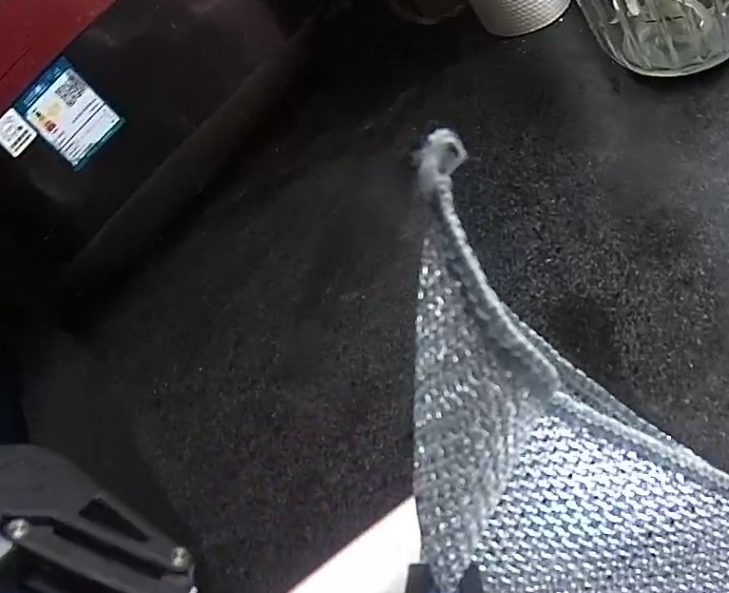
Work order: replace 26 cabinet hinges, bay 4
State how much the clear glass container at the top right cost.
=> Can't tell from the photo
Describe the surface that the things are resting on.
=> A dark, speckled countertop
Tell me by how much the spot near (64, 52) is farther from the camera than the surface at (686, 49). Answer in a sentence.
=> The distance from the camera to the spot near (64, 52) exceeds that to the surface at (686, 49) by 82 mm.
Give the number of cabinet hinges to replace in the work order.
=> 26 hinges
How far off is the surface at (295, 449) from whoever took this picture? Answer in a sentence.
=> The camera is separated from the surface at (295, 449) by 330 mm.
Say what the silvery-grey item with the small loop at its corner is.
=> It is a woven or knitted cloth with a hanging loop.
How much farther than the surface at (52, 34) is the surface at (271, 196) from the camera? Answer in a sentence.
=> The camera's distance to the surface at (271, 196) is greater than its distance to the surface at (52, 34) by 94 mm.
